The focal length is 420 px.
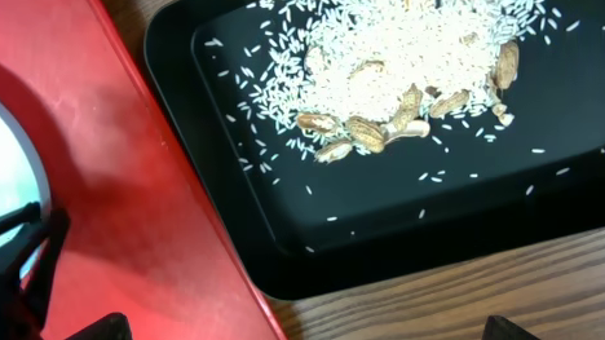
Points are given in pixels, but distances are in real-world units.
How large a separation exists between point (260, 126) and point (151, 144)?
77 millimetres

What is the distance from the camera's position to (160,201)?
0.977 ft

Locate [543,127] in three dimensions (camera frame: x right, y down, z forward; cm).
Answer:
(14.1, -2.5, 24.4)

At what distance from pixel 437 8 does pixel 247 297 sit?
234 millimetres

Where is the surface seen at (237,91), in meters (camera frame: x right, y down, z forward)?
(-0.041, -0.049, 0.263)

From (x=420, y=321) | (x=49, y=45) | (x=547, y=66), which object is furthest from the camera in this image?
(x=420, y=321)

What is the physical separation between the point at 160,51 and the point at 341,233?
160 millimetres

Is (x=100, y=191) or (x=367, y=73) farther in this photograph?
(x=100, y=191)

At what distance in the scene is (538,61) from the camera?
0.23 m

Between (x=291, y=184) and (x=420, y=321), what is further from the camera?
(x=420, y=321)

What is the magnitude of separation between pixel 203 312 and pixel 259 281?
0.09 metres

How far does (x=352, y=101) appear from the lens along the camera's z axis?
0.25m

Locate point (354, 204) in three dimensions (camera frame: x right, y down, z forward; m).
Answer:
(0.035, 0.023, 0.277)

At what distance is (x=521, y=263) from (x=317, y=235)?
0.14 metres

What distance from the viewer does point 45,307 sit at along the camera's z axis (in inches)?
10.44

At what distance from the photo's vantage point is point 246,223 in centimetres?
27.6

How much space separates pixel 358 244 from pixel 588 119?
0.514ft

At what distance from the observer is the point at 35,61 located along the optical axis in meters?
0.28

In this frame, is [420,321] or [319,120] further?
[420,321]

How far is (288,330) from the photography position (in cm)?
32.1

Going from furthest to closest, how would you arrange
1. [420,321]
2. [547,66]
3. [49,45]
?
[420,321], [49,45], [547,66]

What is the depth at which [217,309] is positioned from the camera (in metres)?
0.32

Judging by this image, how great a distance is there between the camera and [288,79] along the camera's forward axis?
255 millimetres
